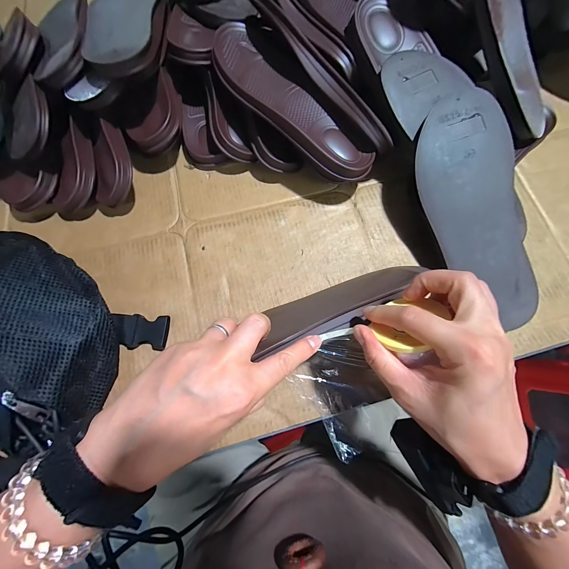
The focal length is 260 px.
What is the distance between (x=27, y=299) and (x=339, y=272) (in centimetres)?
34.0

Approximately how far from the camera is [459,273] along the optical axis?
17.8cm

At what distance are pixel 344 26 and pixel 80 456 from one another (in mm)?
518

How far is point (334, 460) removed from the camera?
0.351 meters

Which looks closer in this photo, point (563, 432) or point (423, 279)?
point (423, 279)

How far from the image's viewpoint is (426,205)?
298 mm

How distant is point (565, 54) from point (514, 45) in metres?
0.235

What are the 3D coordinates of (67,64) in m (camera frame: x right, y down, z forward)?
(-0.248, -0.252, 0.295)

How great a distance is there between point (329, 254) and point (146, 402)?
25.6 centimetres

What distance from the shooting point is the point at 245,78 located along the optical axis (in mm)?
323

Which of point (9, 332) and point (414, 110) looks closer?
point (9, 332)

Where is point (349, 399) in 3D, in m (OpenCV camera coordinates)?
(0.071, 0.126, 0.283)

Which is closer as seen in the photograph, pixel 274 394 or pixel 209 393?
pixel 209 393

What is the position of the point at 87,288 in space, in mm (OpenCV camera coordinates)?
(-227, 4, 298)

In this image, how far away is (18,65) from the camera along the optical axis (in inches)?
11.93

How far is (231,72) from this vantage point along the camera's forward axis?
320 mm

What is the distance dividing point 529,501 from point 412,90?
394 millimetres

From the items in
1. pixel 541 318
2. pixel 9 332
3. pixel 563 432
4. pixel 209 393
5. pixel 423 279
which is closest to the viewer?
pixel 209 393

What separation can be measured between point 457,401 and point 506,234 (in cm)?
22.9

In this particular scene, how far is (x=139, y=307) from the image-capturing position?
0.321 m

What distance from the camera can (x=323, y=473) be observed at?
1.064ft

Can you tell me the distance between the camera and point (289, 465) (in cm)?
34.6

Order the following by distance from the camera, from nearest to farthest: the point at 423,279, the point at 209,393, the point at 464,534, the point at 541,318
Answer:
the point at 209,393
the point at 423,279
the point at 541,318
the point at 464,534
